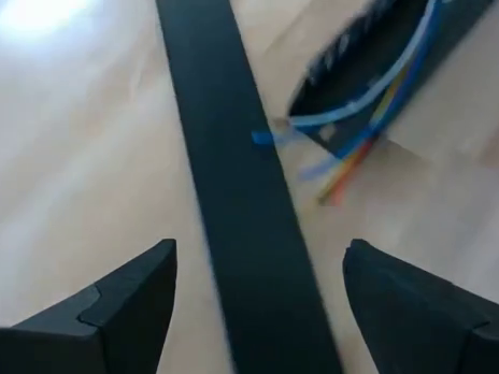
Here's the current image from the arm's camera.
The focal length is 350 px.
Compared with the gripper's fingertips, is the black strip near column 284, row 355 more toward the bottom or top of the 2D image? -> The black strip near column 284, row 355 is closer to the bottom edge than the gripper's fingertips.
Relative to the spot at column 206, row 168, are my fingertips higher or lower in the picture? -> In the picture, the fingertips appear lower than the spot at column 206, row 168.
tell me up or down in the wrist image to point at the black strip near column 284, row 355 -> Looks like down.
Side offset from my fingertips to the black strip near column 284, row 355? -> Close to 0.7 inches right.
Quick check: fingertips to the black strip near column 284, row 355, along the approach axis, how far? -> Around 1.3 inches to go.
